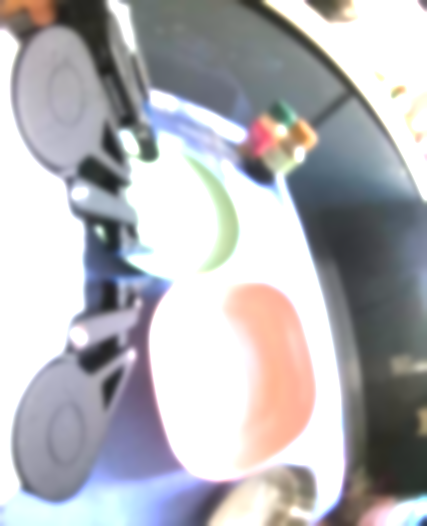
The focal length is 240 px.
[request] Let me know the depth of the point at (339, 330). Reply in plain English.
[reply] The distance between the lens and the point at (339, 330) is 47.0 in.
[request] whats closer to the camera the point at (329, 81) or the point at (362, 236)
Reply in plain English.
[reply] Of the two, the point at (329, 81) and the point at (362, 236), the one nearest the camera is the point at (329, 81).
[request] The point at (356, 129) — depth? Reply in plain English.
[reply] In this image, the depth of the point at (356, 129) is roughly 19.4 in.
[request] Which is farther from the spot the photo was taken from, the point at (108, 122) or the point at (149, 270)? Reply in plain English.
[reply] From the camera's viewpoint, the farther of the point at (108, 122) and the point at (149, 270) is the point at (149, 270).
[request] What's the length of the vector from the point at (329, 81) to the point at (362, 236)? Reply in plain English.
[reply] A straight line from the point at (329, 81) to the point at (362, 236) would be 35.5 in long.
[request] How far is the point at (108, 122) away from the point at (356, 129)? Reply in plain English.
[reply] Measured in 3D, the distance from the point at (108, 122) to the point at (356, 129) is 26.9 in.
